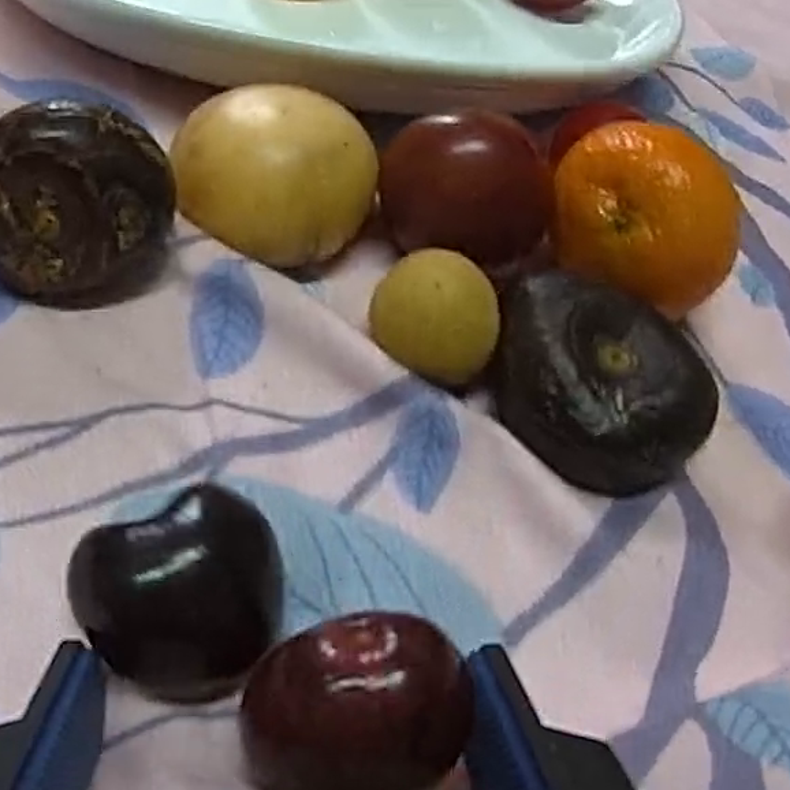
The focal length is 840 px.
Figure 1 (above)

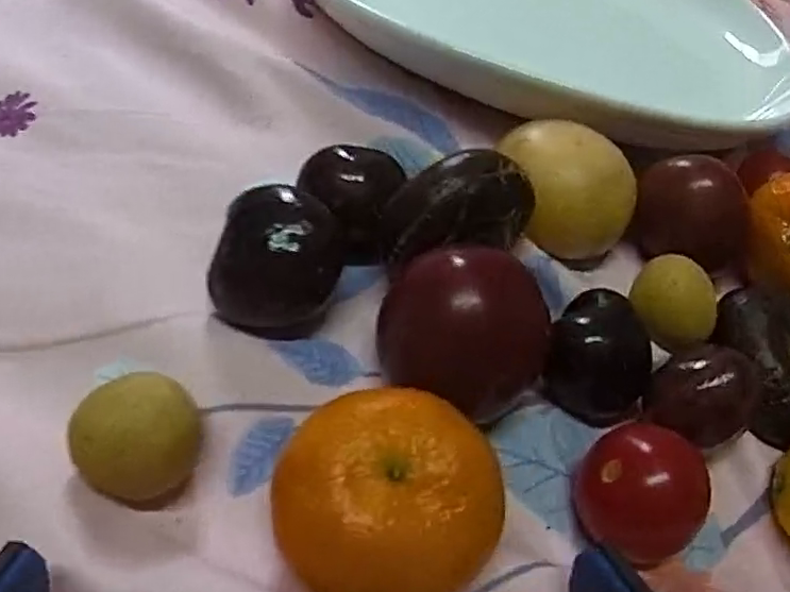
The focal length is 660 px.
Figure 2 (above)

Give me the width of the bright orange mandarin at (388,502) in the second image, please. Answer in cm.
4.3 cm

